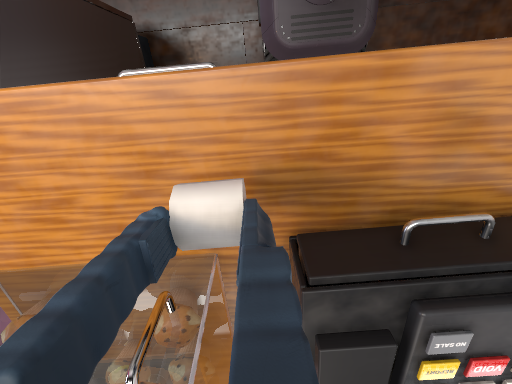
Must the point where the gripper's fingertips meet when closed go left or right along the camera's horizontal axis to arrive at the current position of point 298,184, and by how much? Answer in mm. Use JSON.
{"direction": "right", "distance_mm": 65}

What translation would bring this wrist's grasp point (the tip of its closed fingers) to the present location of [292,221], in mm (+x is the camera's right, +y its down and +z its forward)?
(61, 20, 162)

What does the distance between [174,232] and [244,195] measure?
0.201 feet

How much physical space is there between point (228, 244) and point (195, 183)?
0.06 meters

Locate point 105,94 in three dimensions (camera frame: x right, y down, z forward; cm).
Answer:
(-17.0, -11.0, 27.7)

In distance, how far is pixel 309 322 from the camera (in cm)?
29.0

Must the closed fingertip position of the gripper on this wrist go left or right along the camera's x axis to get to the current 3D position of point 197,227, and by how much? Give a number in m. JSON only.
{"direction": "left", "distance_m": 0.034}

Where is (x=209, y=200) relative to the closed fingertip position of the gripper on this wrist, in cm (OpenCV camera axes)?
(-2.6, -1.6, -1.3)

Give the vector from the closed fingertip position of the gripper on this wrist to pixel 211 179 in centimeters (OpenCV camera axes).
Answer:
(-5.0, -3.9, 13.1)

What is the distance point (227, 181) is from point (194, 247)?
0.06 m

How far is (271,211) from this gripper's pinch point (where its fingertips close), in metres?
0.16

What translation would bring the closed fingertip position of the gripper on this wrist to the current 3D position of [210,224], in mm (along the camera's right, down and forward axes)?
(-25, 1, -15)

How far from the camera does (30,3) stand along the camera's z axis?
1.623ft

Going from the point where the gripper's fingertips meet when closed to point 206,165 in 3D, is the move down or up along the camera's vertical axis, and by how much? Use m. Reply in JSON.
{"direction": "up", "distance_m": 0.056}

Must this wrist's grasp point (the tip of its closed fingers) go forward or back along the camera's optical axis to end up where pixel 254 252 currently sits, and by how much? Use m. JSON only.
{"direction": "back", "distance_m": 0.080}

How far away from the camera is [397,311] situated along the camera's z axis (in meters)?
0.28

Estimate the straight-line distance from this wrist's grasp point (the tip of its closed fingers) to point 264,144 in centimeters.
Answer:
14.0

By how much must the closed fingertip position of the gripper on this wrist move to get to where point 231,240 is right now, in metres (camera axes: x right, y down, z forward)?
(-0.010, 0.014, -0.008)

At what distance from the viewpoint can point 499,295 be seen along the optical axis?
0.27 m

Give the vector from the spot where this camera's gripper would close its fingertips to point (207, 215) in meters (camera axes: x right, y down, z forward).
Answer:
(-0.027, -0.005, -0.015)
